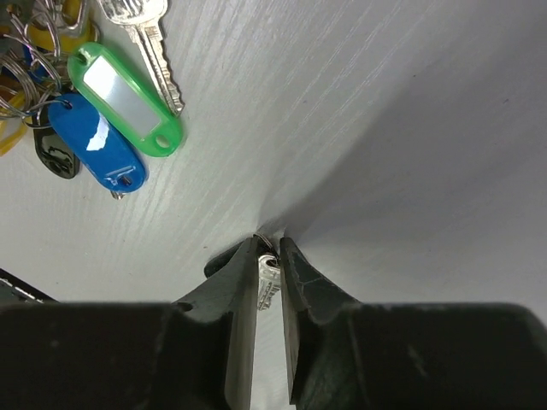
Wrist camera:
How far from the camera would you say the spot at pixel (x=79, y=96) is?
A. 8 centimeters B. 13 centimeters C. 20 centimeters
B
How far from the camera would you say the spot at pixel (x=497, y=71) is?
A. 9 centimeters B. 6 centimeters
A
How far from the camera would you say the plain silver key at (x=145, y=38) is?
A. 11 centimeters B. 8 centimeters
A
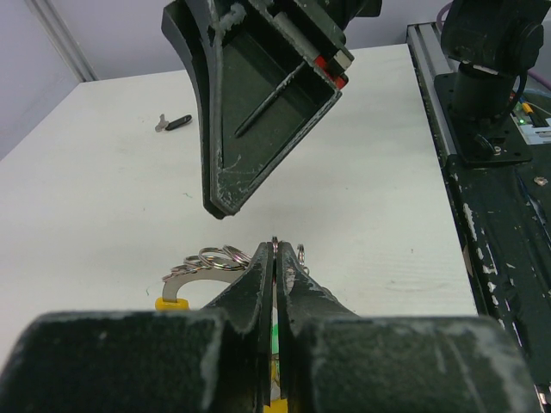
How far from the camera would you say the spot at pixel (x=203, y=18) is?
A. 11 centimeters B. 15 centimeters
B
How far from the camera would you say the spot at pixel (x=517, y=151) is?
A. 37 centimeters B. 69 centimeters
A
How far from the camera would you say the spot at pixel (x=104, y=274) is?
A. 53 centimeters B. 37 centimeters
B
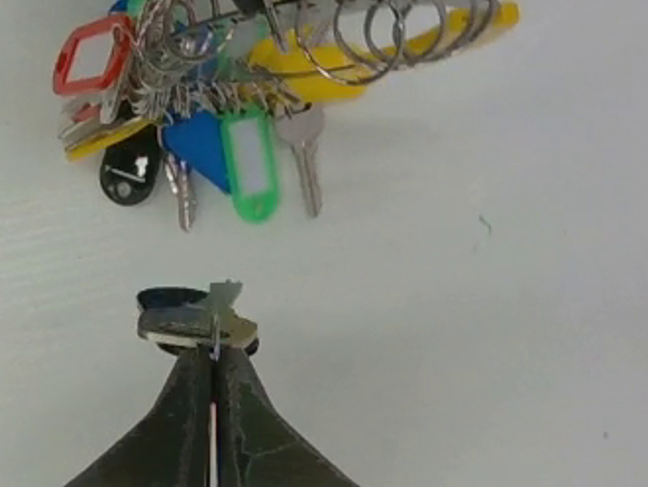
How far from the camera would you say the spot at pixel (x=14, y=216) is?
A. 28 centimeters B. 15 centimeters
A
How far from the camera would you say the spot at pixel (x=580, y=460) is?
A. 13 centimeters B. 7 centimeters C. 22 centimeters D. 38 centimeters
D
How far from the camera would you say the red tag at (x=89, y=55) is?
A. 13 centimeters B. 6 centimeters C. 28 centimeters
C
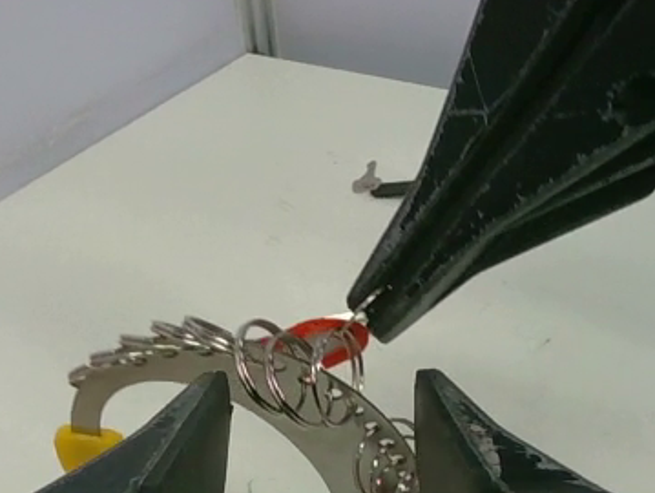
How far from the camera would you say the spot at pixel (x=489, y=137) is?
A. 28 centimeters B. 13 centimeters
B
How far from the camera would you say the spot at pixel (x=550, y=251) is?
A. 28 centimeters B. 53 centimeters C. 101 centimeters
B
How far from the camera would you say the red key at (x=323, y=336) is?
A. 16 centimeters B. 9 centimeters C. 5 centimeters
A
